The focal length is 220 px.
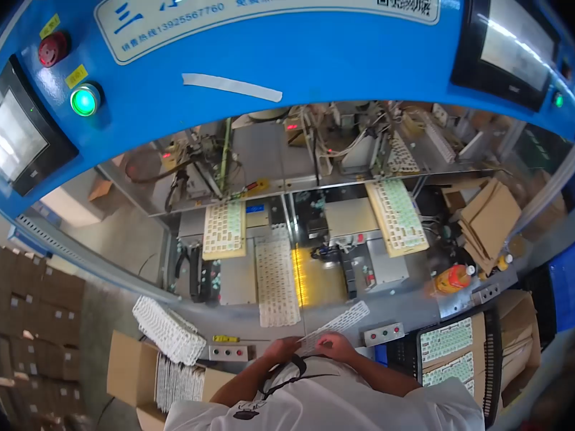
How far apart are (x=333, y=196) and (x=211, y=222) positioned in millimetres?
551

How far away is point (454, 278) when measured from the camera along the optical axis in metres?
0.626

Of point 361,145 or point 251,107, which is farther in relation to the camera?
point 361,145

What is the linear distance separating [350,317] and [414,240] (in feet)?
1.047

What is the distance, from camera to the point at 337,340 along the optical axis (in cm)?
54.2

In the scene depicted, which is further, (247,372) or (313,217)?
(313,217)

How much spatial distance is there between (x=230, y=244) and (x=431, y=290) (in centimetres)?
79.9

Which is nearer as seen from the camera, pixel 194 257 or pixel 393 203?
pixel 393 203

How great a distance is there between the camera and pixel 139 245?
5.450 feet

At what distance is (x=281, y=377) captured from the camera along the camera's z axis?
1.402ft

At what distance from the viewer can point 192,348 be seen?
26.01 inches

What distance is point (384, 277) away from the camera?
0.699 m

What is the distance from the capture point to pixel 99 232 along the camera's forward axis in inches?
67.75

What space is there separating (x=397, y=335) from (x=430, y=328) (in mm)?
187

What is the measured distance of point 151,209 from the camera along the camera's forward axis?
799mm

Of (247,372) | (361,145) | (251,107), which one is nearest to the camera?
(251,107)

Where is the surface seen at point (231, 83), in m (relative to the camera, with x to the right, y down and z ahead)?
(-0.038, -0.092, 0.130)

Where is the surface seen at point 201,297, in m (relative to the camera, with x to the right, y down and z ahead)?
(-0.344, 0.327, 0.794)

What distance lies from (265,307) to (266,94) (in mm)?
738

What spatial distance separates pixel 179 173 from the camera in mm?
557

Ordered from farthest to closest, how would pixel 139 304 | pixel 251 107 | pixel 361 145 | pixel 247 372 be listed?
pixel 139 304 > pixel 361 145 > pixel 247 372 > pixel 251 107

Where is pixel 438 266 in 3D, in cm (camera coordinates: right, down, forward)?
(70.3, 23.1, 83.1)

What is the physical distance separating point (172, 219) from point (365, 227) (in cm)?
83.7
